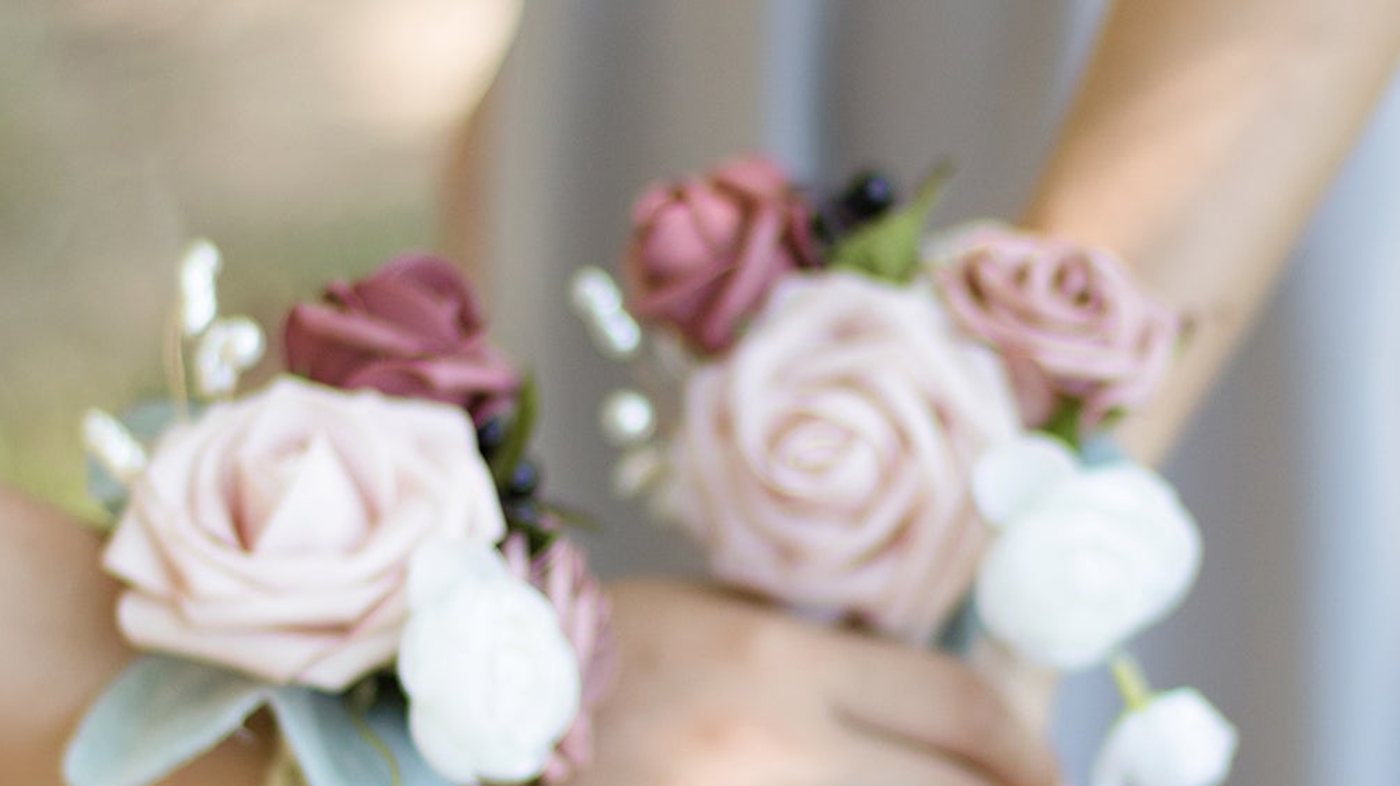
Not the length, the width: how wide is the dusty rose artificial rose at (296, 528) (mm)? 73 mm
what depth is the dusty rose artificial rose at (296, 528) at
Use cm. 69.0 cm
